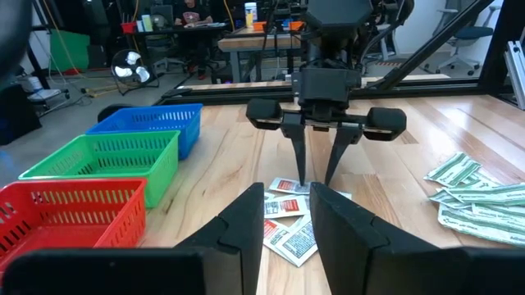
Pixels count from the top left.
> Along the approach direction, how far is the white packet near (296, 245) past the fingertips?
about 4.2 in
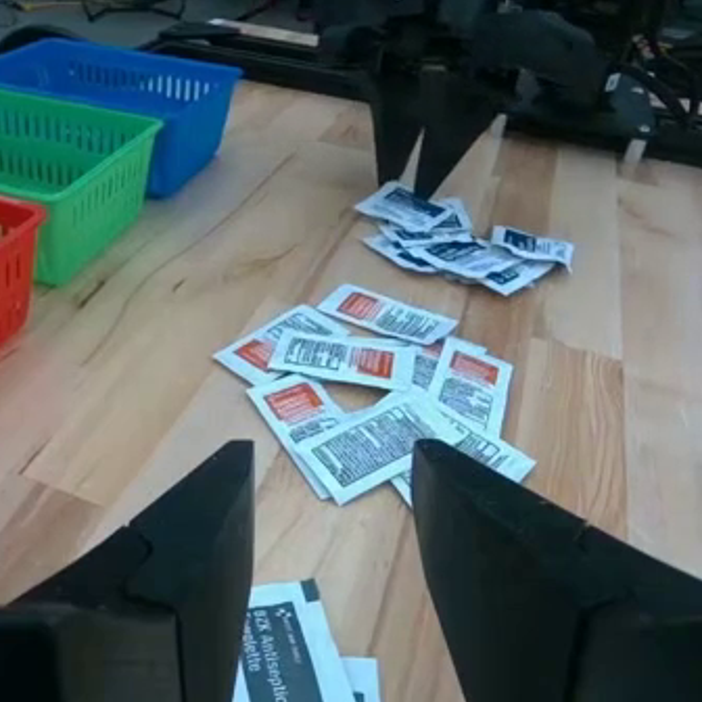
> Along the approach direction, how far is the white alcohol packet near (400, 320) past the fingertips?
about 8.8 in
